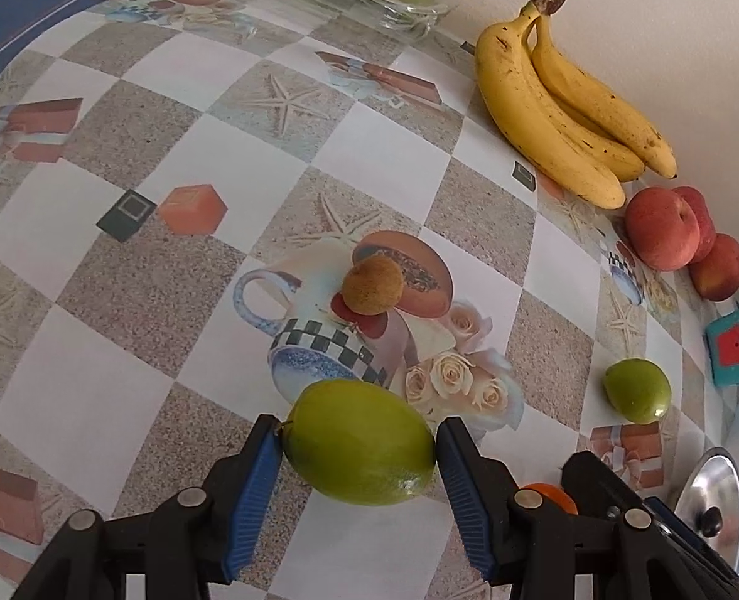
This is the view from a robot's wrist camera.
(1) Say whether point column 375, row 222 sits closer to the lens than point column 200, row 416 does.
Solution: nope
(2) Which is farther away in this picture, point column 321, row 246 or point column 574, row 301? Tell me briefly.
Solution: point column 574, row 301
(3) Point column 528, row 512 — depth? Answer in a sentence.
Solution: I'd estimate 67 millimetres.
(4) Give the 3D distance separating point column 425, row 570 and point column 200, row 416. Tell me briefly.
Solution: Around 114 millimetres.
(5) Out of point column 425, row 570 and point column 215, row 114, which one is the farther away? Answer in a sentence.
Solution: The farther one is point column 215, row 114.
(6) From point column 574, row 301, how far is point column 215, row 114? Answer in a sentence.
Solution: They're about 235 millimetres apart.
